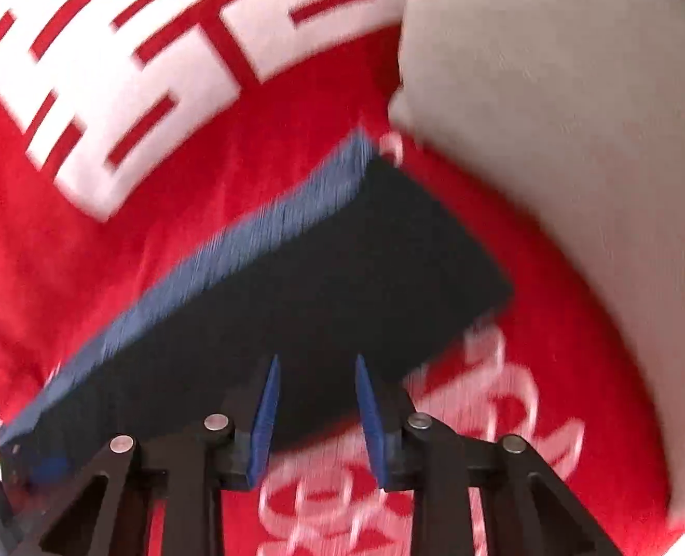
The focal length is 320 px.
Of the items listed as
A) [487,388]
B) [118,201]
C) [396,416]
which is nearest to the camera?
[396,416]

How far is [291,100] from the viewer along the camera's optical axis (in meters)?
0.247

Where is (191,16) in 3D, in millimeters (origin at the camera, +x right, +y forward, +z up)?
(-103, 155, 190)

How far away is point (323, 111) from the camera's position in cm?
26.5

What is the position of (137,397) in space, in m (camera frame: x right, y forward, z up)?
(-0.176, 0.226, -0.105)

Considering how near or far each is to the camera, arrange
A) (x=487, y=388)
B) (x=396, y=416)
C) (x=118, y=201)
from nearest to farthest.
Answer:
1. (x=396, y=416)
2. (x=487, y=388)
3. (x=118, y=201)

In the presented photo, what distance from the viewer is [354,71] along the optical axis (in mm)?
244

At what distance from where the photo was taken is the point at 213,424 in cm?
7.7

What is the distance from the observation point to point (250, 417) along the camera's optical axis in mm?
82

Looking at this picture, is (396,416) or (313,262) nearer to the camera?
(396,416)

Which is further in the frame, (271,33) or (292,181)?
(292,181)

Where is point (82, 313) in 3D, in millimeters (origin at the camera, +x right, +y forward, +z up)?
(-328, 311, -45)

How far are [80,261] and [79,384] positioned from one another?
14.1 centimetres

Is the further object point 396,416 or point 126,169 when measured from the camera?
point 126,169

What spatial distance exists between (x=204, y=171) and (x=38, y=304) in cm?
29.0

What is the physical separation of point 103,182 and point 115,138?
0.044m

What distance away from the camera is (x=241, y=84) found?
215 millimetres

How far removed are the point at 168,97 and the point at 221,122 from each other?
0.053 metres

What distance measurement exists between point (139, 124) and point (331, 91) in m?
0.166

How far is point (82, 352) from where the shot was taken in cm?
27.8

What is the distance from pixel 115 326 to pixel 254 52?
0.287 metres

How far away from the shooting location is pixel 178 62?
6.94 inches

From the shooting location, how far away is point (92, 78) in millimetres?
151
